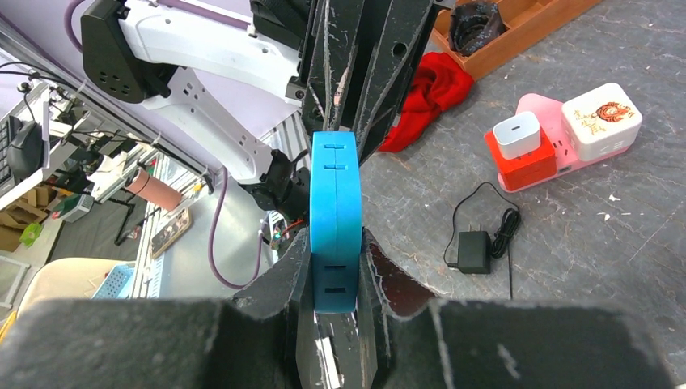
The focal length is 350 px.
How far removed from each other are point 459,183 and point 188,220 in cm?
67.8

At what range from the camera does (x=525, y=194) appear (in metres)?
0.456

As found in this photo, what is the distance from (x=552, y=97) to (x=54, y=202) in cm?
541.2

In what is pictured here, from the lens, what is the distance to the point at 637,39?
1.572 ft

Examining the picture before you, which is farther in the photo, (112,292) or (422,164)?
(112,292)

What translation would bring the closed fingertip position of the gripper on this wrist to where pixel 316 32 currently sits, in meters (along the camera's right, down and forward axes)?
(-0.013, -0.117, 0.063)

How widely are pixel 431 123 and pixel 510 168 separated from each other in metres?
0.243

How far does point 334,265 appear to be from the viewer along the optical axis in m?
0.114

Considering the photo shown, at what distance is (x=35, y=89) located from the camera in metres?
0.643

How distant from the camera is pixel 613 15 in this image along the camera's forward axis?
1.704 feet

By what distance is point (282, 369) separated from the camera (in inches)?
2.43

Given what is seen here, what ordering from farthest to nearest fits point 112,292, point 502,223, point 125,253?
point 125,253 → point 112,292 → point 502,223

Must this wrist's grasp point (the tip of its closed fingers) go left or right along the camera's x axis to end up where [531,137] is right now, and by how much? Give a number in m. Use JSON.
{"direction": "right", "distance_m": 0.197}

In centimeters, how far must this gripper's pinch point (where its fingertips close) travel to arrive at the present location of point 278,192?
45.0

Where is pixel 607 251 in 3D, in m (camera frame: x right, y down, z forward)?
(0.288, 0.060, 0.375)

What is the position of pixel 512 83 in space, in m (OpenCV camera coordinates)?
(0.275, -0.181, 0.559)

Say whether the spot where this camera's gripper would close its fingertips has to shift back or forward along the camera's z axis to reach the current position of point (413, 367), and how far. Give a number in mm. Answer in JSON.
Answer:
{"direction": "back", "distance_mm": 97}

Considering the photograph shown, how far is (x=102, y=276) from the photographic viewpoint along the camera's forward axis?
148.7 centimetres

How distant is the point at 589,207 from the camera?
15.99 inches

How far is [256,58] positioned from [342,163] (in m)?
0.246

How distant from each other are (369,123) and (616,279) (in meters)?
0.348

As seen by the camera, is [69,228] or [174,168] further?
[69,228]

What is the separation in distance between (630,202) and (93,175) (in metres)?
1.556

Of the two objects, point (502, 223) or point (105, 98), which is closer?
point (502, 223)

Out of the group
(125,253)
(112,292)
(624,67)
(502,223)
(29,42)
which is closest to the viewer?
(502,223)

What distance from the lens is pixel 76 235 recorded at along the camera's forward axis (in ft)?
11.955

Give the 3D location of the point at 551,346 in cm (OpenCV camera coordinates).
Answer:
(1.9, 1.4, 3.2)
